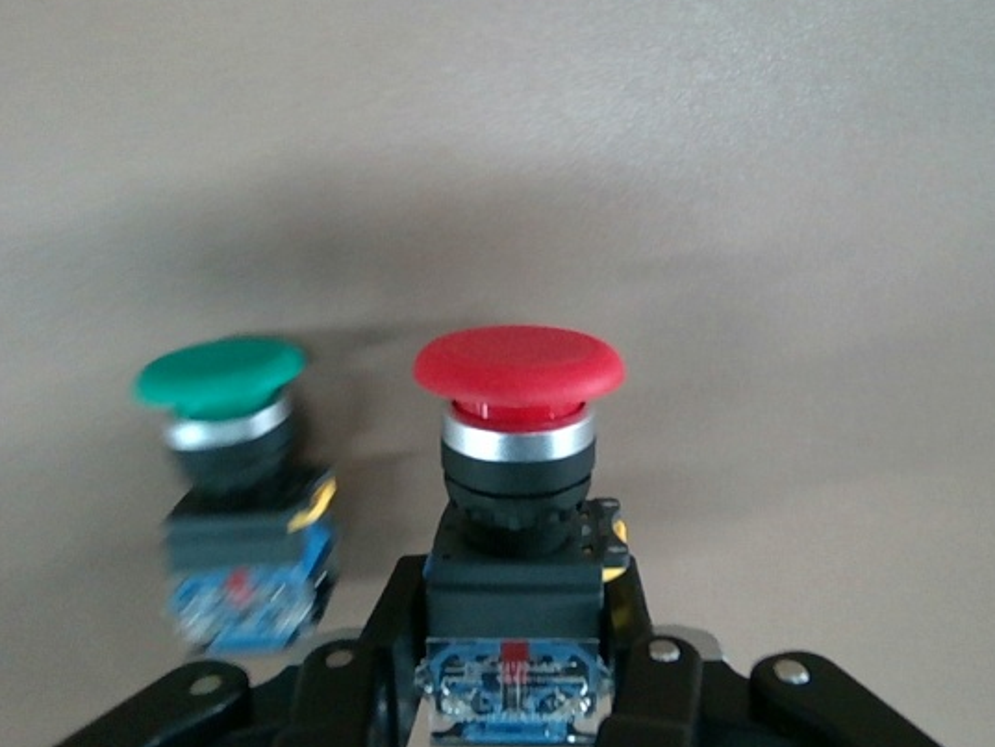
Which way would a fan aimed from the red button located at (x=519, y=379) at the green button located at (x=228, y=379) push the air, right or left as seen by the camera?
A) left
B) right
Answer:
A)
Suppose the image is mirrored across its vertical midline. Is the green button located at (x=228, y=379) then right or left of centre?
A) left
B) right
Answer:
B)
